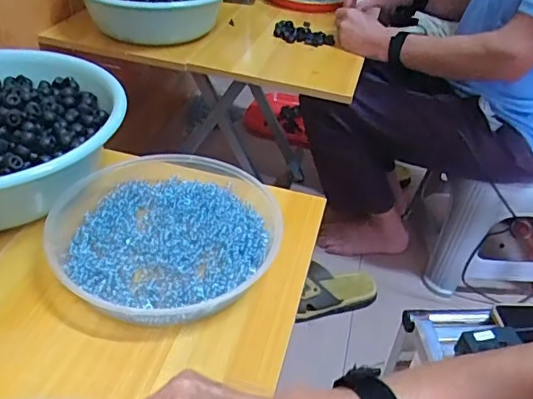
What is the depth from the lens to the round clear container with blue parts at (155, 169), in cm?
52.8
